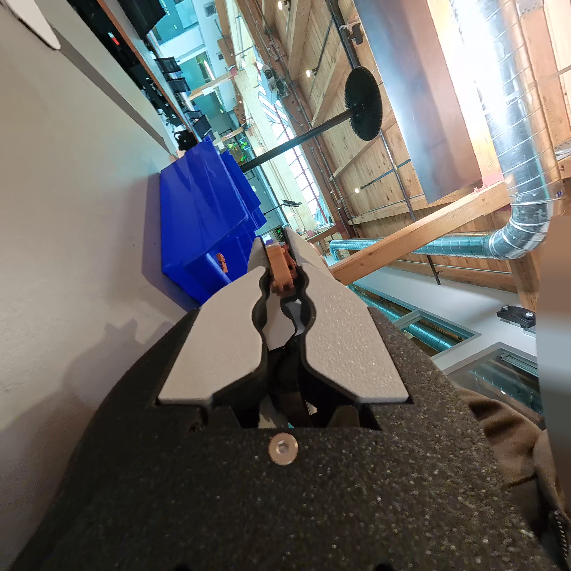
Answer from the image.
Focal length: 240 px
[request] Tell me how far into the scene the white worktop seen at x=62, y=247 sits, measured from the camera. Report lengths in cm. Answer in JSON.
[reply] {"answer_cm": 13.9}
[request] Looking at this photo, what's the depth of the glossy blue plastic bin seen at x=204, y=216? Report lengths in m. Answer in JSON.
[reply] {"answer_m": 0.261}
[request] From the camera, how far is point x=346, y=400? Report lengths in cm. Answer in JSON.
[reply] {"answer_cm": 6.4}
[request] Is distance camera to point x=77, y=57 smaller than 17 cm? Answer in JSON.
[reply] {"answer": false}
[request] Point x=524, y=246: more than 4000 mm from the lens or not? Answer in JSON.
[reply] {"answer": false}
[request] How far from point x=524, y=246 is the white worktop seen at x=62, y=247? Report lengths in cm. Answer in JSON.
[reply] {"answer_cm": 257.6}
